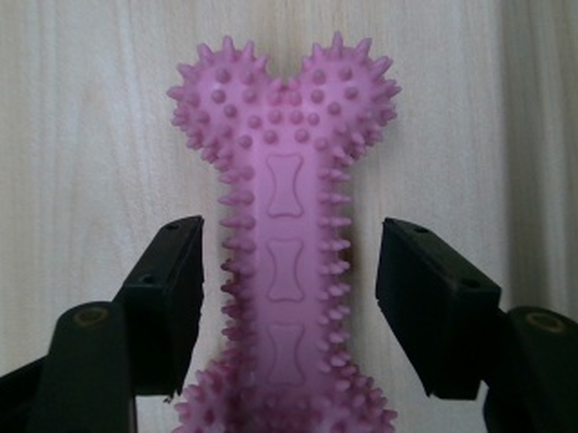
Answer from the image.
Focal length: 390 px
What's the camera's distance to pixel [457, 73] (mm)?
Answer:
126 mm
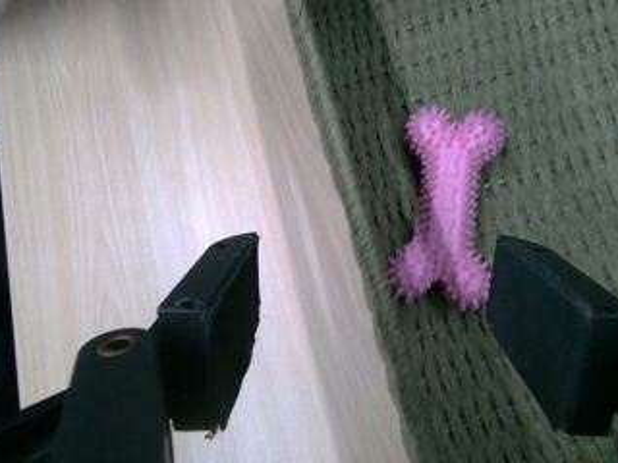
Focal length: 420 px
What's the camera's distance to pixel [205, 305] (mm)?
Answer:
72 mm
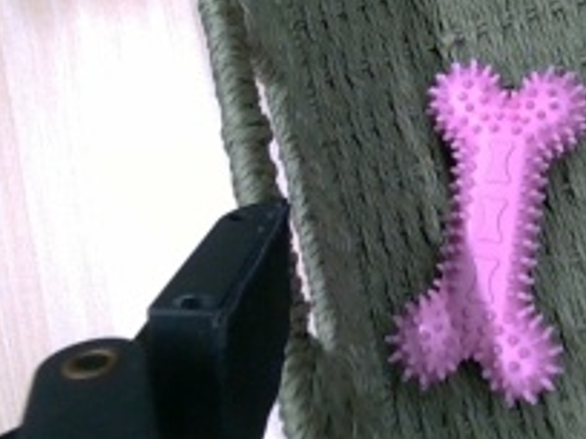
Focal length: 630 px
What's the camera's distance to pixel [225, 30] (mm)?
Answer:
147 mm
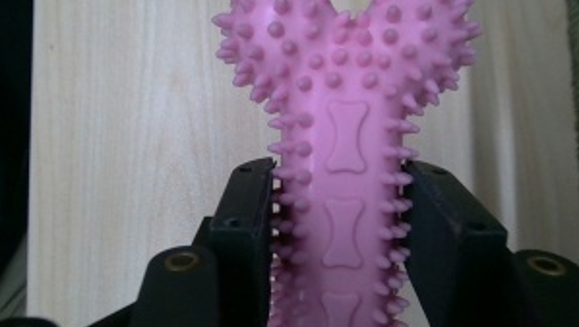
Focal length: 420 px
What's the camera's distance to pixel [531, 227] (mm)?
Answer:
171 mm
